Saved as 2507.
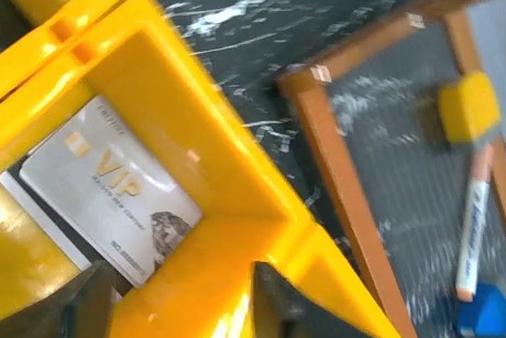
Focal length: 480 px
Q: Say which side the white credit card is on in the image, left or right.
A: left
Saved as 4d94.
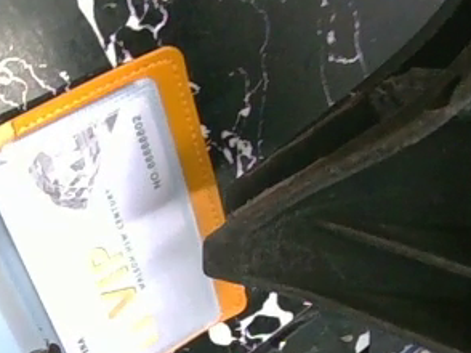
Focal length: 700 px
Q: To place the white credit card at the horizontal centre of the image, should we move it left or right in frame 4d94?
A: right
